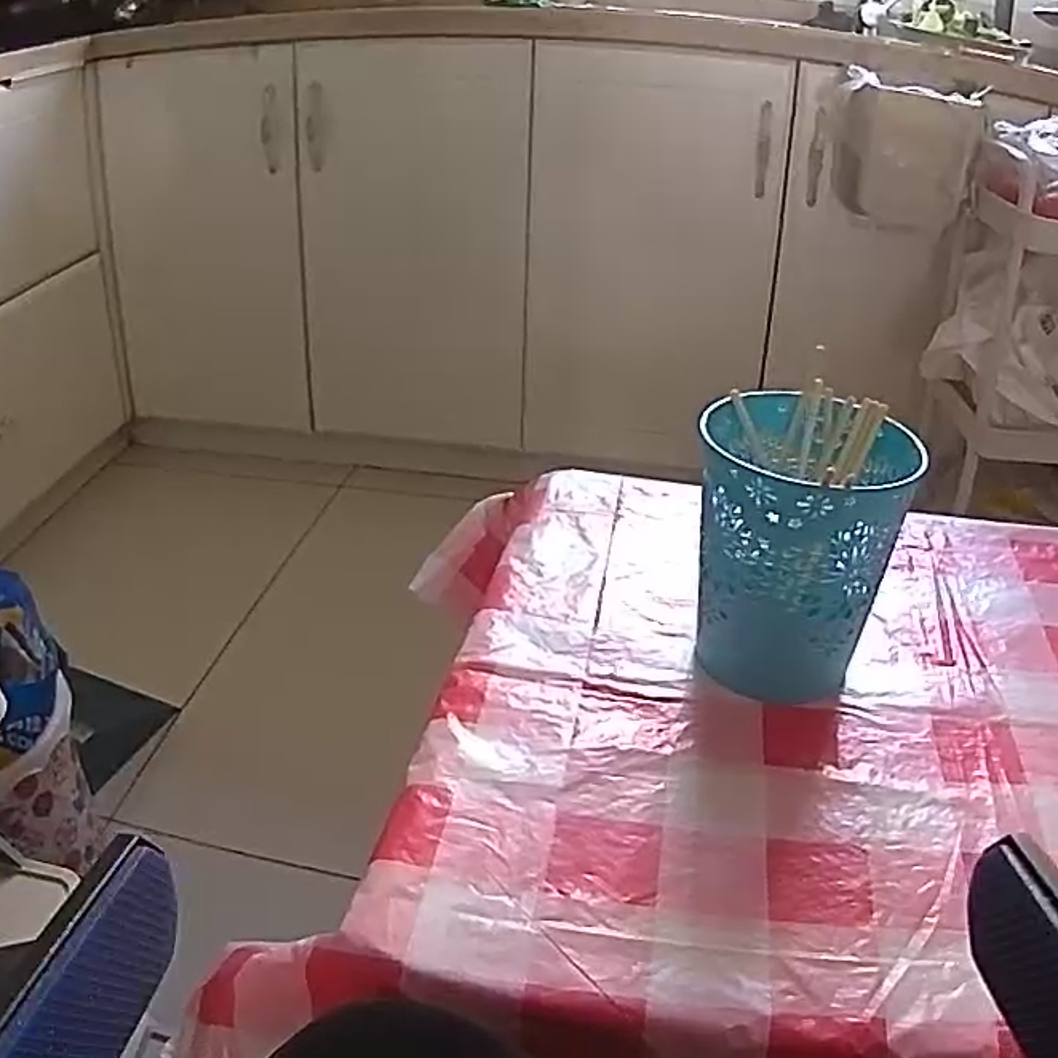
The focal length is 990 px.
1. Determine the physical width of the blue perforated basket. Report lengths in millimeters. Just the number.
119
2. I'd like the real length of the blue perforated basket, please. Report lengths in millimeters. Just the number.
204
3. Let me check the distance from the red-and-white checked cloth at (x=735, y=889) to the blue perforated basket at (x=807, y=553). Report lengths in millimeters. Just the number.
194
